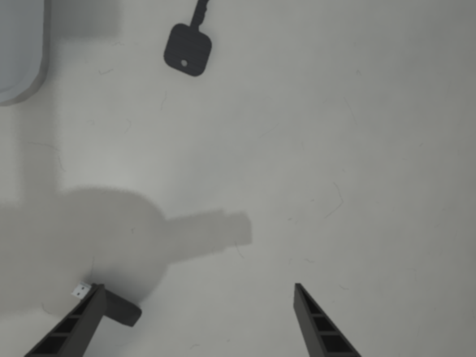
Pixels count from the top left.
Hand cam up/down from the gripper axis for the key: Up.
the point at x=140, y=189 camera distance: 16.7 cm.
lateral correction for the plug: Left.
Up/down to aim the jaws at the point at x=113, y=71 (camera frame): Up.
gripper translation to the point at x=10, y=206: 9.4 cm to the left, 4.3 cm up and 1.1 cm forward.
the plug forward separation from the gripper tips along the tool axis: 1.5 cm.
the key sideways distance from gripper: 0.7 cm to the left.
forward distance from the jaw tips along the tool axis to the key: 5.2 cm.
